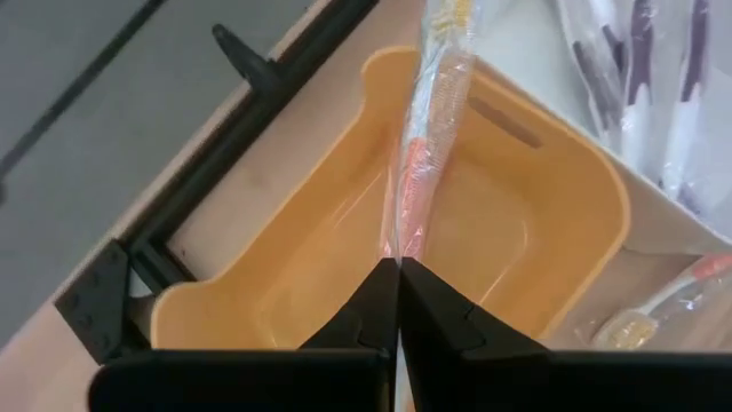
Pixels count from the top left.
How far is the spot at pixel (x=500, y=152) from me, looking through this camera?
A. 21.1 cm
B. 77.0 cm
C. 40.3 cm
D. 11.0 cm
A.

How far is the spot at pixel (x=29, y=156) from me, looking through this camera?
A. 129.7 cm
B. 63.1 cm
A.

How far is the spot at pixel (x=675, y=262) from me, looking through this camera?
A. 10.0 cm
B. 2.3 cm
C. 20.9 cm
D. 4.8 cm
C.

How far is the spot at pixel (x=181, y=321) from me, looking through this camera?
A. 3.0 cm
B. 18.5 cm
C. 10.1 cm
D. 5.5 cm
B.

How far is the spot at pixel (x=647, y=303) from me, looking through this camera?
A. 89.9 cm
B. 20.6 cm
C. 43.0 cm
B.

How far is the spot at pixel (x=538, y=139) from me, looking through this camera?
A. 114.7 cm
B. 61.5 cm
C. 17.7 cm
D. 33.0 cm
C.

